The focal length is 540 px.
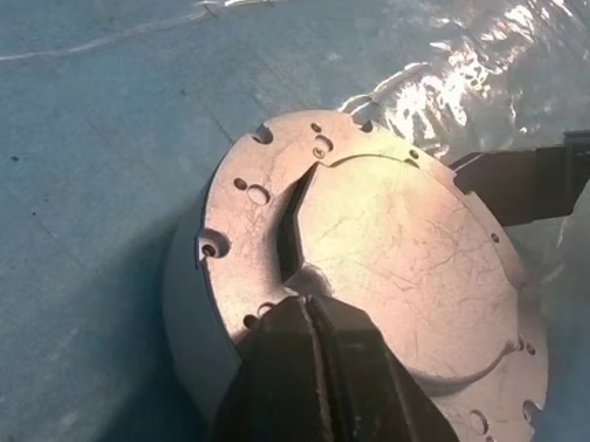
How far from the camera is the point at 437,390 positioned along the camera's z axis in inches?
4.45

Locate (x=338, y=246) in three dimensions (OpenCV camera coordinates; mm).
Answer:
(9, 6, 115)

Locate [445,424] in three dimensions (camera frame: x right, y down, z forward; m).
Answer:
(0.019, 0.026, 0.068)

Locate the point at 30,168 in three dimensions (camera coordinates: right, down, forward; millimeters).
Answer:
(-65, -13, 129)

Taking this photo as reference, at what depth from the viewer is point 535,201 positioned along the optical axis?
0.205 metres

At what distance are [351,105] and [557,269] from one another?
11.0 centimetres

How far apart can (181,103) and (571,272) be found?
0.177 m

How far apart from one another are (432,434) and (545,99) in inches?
12.02

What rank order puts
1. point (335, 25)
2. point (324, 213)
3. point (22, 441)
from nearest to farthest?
point (22, 441)
point (324, 213)
point (335, 25)

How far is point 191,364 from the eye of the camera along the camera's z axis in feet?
0.351

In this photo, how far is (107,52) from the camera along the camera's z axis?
16.5cm

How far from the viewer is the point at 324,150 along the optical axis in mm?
138

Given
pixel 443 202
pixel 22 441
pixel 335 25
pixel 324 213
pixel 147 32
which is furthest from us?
pixel 335 25

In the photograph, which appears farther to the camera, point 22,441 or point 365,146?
point 365,146

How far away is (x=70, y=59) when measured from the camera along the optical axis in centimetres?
15.5

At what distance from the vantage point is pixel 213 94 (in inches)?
7.13

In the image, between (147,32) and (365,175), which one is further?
(147,32)

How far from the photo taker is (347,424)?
0.064m

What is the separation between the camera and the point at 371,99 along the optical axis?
231 mm

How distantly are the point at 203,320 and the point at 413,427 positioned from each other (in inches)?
1.92

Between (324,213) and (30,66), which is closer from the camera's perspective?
(324,213)

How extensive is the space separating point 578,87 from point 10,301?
36.8 centimetres

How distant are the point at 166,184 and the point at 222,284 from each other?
58mm
